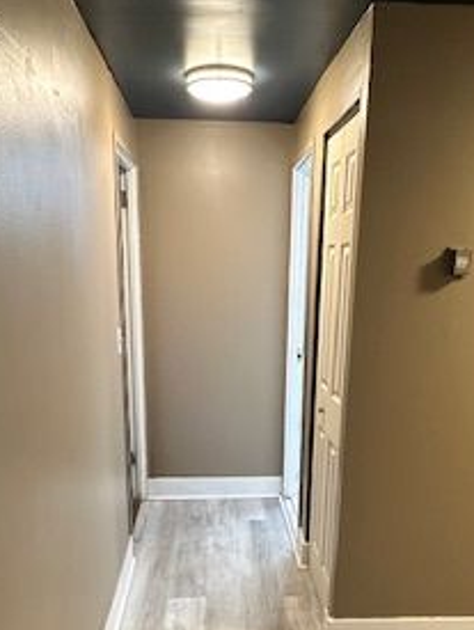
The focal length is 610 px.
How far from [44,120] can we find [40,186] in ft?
0.61

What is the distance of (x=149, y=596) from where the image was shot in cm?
271

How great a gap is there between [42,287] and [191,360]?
2.28 meters

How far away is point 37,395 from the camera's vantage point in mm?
1507

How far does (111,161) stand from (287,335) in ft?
5.13

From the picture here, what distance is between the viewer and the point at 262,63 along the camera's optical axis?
270 cm

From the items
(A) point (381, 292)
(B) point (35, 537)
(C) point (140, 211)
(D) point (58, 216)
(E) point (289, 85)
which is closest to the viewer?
(B) point (35, 537)

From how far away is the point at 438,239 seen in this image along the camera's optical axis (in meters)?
2.16

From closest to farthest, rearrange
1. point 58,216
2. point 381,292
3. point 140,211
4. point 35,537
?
point 35,537 → point 58,216 → point 381,292 → point 140,211

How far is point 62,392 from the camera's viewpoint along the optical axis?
1766mm

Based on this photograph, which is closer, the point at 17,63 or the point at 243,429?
the point at 17,63

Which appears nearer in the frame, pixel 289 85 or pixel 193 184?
pixel 289 85

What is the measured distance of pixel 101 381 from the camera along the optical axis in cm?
241

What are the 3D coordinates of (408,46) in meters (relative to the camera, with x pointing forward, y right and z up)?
(2.10, 0.54, 0.80)

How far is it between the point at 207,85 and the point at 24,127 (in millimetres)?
1482

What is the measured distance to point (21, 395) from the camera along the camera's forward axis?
1377 millimetres

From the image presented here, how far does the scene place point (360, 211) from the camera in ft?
7.04

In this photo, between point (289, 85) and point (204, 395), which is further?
point (204, 395)

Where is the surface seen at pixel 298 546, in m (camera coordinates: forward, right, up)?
(3.13, 0.34, -1.26)

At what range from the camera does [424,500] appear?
2.24 meters

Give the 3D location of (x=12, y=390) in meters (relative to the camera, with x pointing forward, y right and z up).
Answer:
(1.31, -0.48, -0.17)

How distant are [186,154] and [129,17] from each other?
157cm

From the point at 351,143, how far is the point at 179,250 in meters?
1.62
